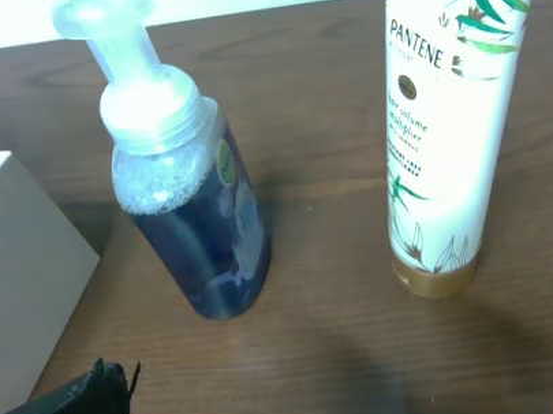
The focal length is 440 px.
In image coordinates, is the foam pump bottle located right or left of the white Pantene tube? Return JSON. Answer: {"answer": "left"}
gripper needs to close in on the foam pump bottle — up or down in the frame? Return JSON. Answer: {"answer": "up"}
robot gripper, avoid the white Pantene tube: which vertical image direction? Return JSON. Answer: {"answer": "down"}
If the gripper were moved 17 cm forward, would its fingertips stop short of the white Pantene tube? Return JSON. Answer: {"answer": false}
